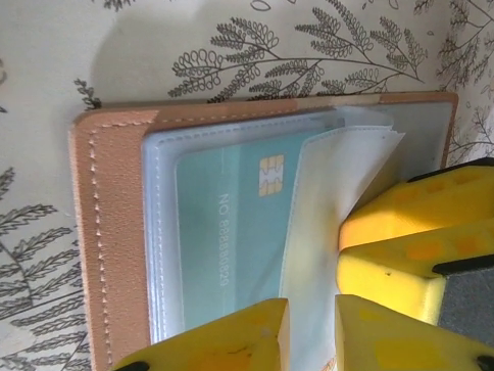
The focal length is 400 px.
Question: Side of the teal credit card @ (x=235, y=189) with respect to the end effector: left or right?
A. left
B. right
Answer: A.

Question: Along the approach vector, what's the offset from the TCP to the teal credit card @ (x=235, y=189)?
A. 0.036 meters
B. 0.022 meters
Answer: B.

